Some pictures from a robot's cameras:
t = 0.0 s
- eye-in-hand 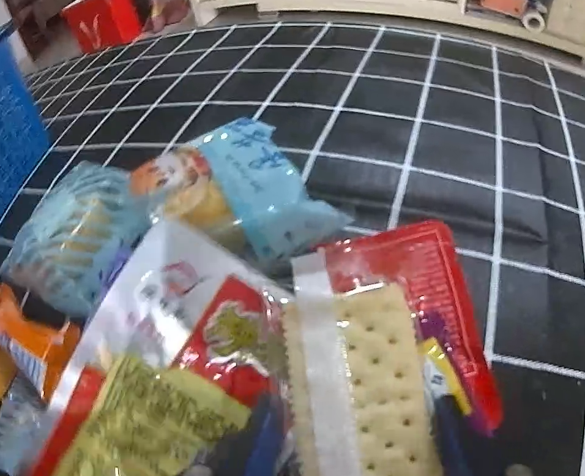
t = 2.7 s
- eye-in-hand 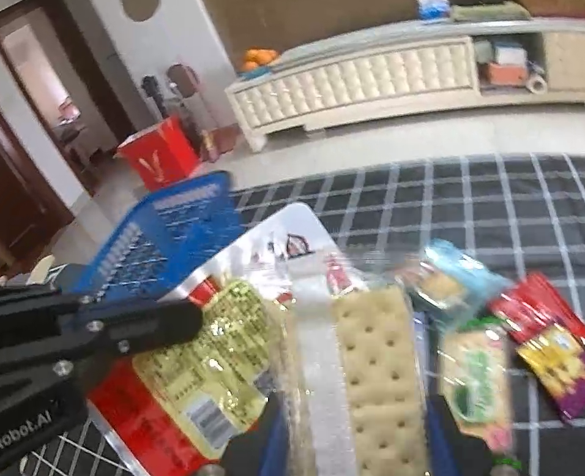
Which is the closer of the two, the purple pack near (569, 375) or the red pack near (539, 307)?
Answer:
the purple pack
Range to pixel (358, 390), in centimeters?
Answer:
9.9 centimeters
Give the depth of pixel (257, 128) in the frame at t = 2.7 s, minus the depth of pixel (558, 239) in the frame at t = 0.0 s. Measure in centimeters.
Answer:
165.7 centimeters
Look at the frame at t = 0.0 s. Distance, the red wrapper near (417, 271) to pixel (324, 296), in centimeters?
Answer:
4.4 centimeters
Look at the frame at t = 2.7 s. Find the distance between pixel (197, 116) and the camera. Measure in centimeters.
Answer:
213.0 centimeters
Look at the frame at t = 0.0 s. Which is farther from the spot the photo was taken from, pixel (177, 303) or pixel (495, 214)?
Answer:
pixel (495, 214)
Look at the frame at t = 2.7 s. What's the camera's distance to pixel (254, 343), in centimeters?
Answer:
15.8 centimeters
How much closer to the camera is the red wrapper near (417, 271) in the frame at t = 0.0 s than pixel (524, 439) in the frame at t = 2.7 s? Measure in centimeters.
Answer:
6.2 centimeters
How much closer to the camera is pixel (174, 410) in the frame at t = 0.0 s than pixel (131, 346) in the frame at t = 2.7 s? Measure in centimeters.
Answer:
2.2 centimeters
